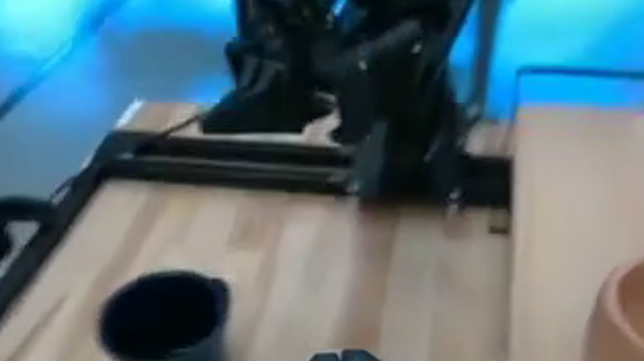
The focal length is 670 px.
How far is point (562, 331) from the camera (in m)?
0.395
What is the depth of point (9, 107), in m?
2.832
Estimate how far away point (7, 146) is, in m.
2.590
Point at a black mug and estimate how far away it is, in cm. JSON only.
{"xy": [167, 312], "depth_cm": 55.3}
